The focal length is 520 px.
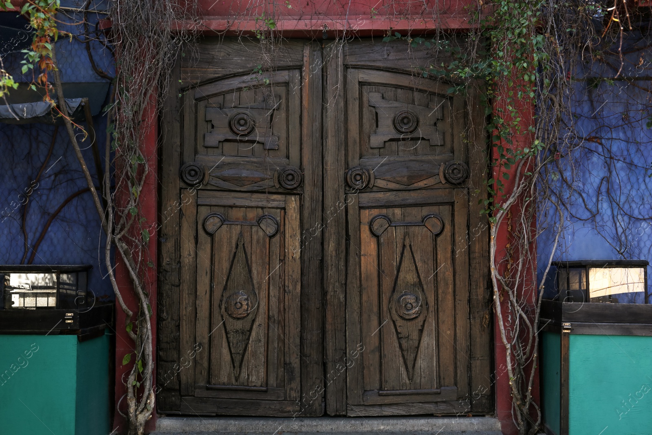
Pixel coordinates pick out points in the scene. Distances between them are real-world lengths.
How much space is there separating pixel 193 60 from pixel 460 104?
1.88 meters

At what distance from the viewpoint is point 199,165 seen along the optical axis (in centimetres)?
355

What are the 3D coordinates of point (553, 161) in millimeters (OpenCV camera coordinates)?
(1506, -373, 3424)

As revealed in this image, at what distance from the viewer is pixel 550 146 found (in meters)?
3.44

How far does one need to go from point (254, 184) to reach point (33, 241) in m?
1.59

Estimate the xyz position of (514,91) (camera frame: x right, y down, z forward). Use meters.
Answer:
(1.24, -0.83, 3.39)

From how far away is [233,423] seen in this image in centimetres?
345

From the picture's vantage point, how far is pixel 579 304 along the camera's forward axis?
3.06 metres

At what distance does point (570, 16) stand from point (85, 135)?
334 cm

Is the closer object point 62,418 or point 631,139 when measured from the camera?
point 62,418

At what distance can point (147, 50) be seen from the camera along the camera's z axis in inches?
132

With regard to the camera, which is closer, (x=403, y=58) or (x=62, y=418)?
(x=62, y=418)

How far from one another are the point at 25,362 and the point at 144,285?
0.79 meters

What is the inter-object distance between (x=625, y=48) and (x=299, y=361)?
313 cm

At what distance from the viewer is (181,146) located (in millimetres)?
3572

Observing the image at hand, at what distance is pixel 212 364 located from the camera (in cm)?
352

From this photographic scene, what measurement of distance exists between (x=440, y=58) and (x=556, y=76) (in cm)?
76

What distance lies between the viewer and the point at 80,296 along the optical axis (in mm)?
3232

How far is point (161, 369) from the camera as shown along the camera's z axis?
3.50 metres

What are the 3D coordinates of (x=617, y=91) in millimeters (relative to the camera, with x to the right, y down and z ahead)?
(2035, -878, 3600)
